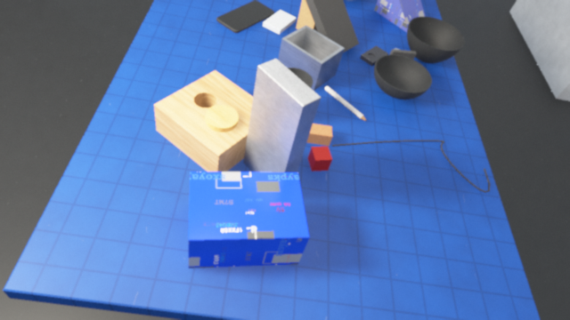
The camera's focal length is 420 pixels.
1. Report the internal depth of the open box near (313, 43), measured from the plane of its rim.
about 7 cm
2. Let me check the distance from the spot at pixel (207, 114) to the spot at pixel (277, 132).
about 15 cm
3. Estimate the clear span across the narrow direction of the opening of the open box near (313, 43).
about 7 cm
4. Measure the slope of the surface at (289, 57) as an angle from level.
about 90 deg
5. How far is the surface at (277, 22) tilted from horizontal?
about 1 deg
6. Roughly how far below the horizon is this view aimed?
about 49 deg
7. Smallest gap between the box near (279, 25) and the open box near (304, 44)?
about 8 cm
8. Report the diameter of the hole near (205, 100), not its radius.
about 4 cm
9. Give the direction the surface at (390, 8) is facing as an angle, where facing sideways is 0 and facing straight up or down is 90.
about 0 deg
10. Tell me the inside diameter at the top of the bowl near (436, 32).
about 14 cm
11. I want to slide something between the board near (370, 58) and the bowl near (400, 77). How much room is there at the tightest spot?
about 3 cm
